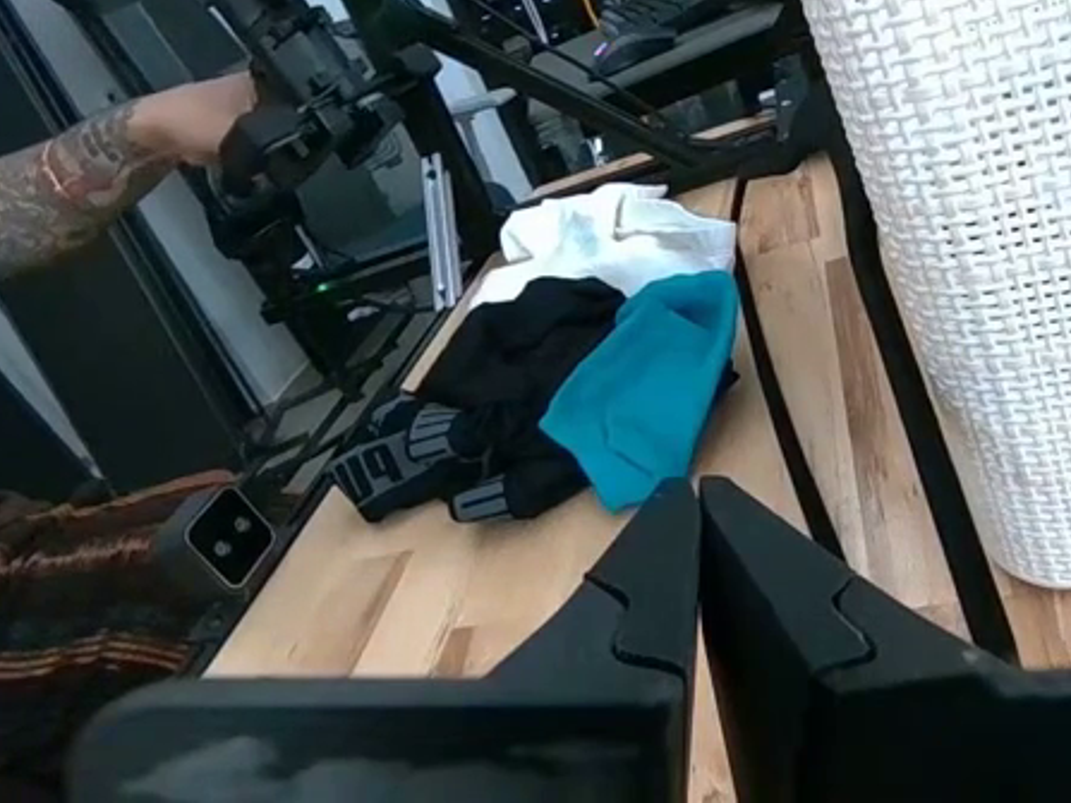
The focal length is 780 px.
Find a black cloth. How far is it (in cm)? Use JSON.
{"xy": [458, 451], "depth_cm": 39.3}
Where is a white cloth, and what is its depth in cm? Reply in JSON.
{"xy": [619, 236], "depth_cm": 55.4}
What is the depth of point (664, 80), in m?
0.957
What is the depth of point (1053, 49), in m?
0.147
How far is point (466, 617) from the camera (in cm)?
34.4
